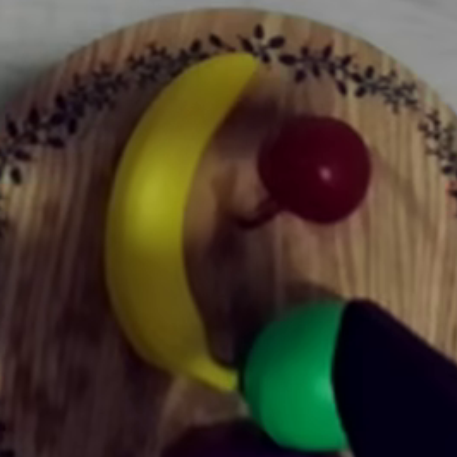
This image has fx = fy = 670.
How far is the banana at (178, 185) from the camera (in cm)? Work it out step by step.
Physical span ≈ 12.6 cm
Edge pixels: (167, 368), (186, 71)
Span in the image = √((186 - 167)² + (368 - 71)²) = 298 px
Depth = focal length · physical span / span in the image = 670 · 12.6 / 298 = 28.3 cm
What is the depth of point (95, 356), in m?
0.28
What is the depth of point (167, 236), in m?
0.27
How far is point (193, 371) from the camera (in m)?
0.28
